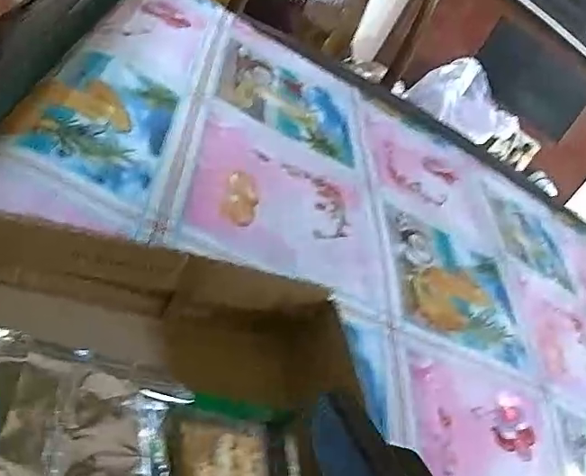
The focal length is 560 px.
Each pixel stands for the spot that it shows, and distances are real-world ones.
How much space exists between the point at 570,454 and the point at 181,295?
1.011ft

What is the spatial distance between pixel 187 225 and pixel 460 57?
1.583 meters

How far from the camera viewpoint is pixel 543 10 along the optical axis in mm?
1453

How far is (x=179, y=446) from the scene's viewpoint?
17.7cm

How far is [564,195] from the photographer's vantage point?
2.093m

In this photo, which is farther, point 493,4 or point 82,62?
point 493,4

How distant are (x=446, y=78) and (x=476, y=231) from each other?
116.3 centimetres

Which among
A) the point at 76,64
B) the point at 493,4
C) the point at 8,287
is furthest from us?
the point at 493,4

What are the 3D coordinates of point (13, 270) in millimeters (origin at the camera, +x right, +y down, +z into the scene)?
(-109, 13, 197)

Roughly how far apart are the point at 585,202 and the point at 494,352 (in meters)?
2.128

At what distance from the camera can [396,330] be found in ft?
1.079

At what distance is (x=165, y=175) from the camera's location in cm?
31.2

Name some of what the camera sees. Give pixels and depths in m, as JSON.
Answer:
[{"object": "cardboard box", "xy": [88, 271], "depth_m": 0.209}, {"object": "colourful tiled cloth", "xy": [302, 200], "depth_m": 0.373}]

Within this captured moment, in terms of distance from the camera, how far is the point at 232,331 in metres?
0.246

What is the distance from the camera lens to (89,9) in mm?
403

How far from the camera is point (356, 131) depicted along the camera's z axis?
50.2cm

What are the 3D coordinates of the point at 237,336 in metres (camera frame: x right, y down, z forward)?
(-0.025, 0.044, 0.247)

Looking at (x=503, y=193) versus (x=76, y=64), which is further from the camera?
(x=503, y=193)
